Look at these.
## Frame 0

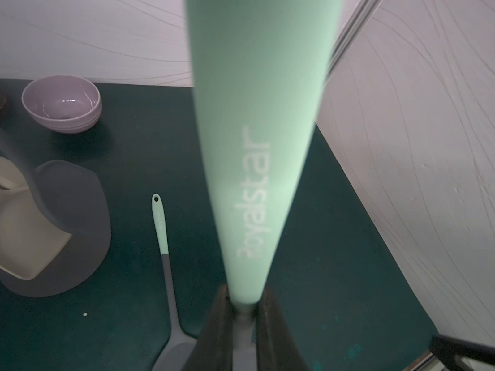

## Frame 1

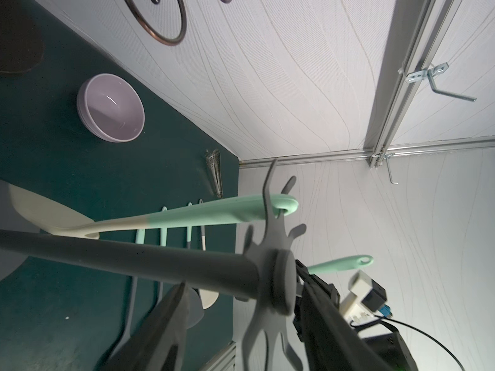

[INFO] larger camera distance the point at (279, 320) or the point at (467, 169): The point at (467, 169)
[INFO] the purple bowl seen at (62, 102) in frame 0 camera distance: 16 in
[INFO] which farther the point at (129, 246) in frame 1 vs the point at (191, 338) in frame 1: The point at (191, 338) in frame 1
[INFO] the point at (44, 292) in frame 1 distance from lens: 13 in
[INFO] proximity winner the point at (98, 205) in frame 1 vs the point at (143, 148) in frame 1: The point at (98, 205) in frame 1
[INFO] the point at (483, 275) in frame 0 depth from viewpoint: 16 in
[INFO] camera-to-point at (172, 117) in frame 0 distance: 20 in
